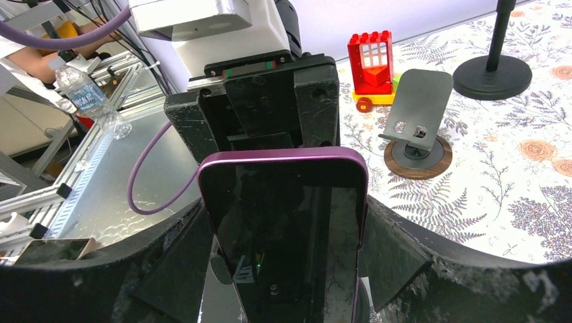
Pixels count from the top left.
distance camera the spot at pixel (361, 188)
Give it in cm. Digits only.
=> 11.7
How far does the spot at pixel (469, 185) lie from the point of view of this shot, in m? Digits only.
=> 0.379
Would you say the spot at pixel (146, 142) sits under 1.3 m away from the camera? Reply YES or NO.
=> YES.
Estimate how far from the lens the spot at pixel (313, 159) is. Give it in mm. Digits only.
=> 112
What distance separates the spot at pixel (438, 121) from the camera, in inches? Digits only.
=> 14.2
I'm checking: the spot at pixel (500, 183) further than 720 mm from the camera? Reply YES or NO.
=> NO.
